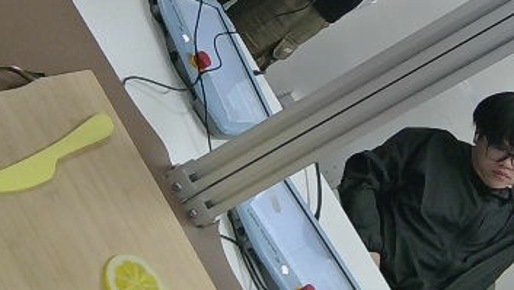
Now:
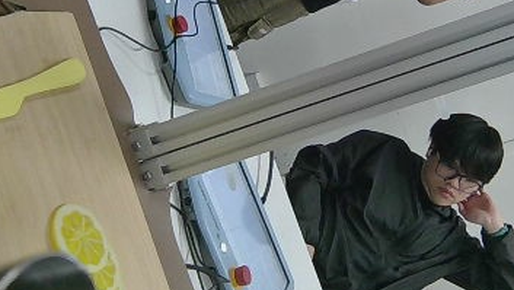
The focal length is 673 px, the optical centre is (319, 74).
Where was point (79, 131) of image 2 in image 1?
[117, 183]
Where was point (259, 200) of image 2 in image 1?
[313, 216]
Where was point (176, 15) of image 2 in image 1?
[197, 51]
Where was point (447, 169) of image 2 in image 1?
[498, 151]
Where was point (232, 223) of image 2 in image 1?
[290, 244]
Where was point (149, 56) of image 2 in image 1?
[178, 96]
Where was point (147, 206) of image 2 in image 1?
[198, 243]
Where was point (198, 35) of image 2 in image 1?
[223, 67]
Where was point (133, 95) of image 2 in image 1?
[166, 137]
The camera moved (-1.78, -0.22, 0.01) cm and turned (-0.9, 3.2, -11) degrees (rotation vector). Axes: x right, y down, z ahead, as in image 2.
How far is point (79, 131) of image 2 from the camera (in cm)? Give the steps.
Same point in image 1: (117, 183)
Lens distortion: small
With the camera's turn undone = (117, 183) rotated by (0.9, -3.2, 11) degrees = (59, 129)
Shift in x = 59 - 79 = -20 px
Pixels from centre = 59 - 319 = -260 px
Depth = (focal length × move right - pixels from centre × move ahead) / shift = (673 × (-1.78) - (-260) × 0.01) / (-20) = (-1197.94 - (-2.6)) / (-20) = -1195.34 / (-20) = 59.8 cm
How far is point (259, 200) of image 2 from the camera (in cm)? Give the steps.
Same point in image 1: (313, 216)
Lens distortion: small
With the camera's turn undone = (313, 216) rotated by (0.9, -3.2, 11) degrees = (250, 198)
Shift in x = 250 - 259 = -9 px, too small to triangulate
Depth ≈ 117.9 cm
